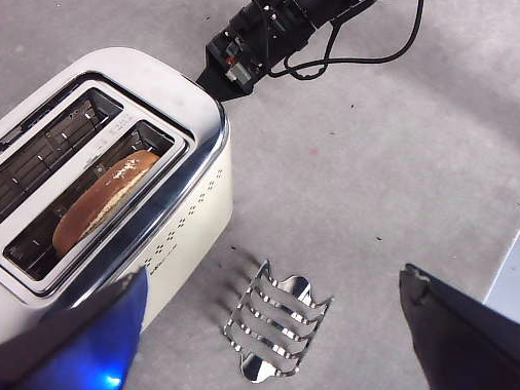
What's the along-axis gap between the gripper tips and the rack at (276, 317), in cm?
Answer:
~29.3 centimeters
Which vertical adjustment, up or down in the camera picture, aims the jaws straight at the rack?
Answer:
Down
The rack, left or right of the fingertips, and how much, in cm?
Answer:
Right: 0.2 centimeters
